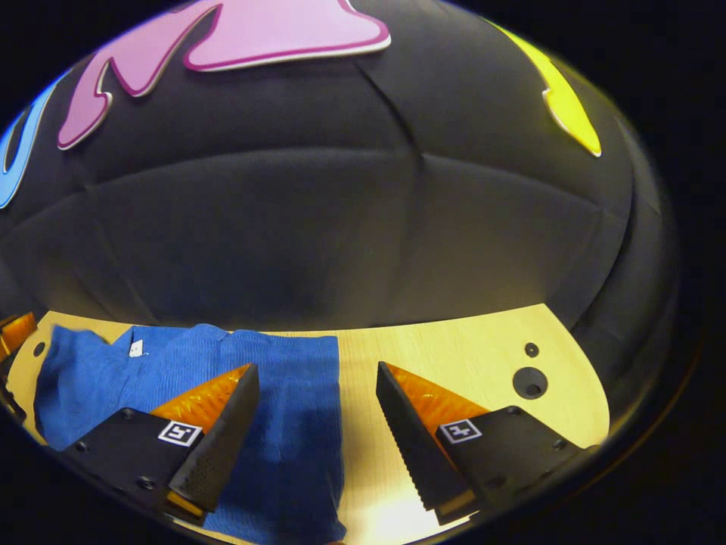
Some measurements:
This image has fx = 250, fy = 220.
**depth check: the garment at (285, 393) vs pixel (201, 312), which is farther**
Pixel (201, 312) is the more distant one.

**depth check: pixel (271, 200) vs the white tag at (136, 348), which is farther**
The white tag at (136, 348) is the more distant one.

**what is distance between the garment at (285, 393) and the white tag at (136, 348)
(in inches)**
I get 9.4 in.

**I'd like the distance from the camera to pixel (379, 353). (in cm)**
About 25.8 cm from the camera.

